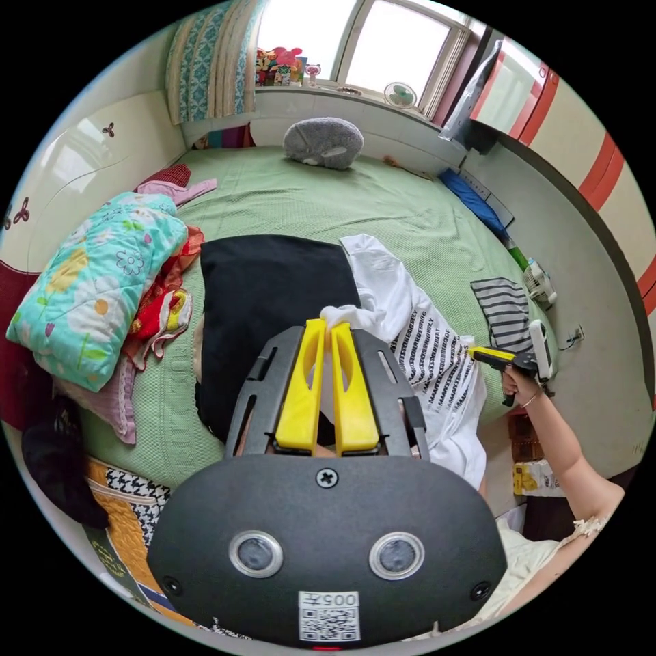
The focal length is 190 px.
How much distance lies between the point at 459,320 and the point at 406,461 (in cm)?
61.3

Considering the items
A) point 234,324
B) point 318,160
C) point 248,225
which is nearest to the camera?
point 234,324

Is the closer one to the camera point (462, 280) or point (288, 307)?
point (288, 307)

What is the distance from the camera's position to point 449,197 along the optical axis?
1058mm

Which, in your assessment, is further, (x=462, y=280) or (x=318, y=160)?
(x=318, y=160)

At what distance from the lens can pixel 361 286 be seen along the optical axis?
0.400m

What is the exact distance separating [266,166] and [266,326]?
1039 mm

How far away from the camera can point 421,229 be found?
2.353 feet

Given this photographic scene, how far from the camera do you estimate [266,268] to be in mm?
299

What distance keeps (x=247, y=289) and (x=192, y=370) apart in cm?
23.4

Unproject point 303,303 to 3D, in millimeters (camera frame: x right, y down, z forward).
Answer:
(-45, -47, 317)

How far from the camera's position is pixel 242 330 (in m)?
0.247

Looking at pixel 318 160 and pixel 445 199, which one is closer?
pixel 318 160

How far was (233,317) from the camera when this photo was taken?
247mm

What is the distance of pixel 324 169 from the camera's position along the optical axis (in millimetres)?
846

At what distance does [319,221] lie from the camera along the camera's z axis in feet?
1.927

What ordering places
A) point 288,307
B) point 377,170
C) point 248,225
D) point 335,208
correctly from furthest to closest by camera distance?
point 377,170, point 335,208, point 248,225, point 288,307

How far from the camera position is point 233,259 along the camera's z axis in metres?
0.281

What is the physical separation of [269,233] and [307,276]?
1.015 ft

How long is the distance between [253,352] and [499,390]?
0.687 m

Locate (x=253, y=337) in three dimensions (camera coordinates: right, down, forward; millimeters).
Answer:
(-107, 7, 252)

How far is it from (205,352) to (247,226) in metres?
0.496

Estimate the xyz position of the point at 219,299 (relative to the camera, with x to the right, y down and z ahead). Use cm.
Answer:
(-16.5, -4.8, 25.3)
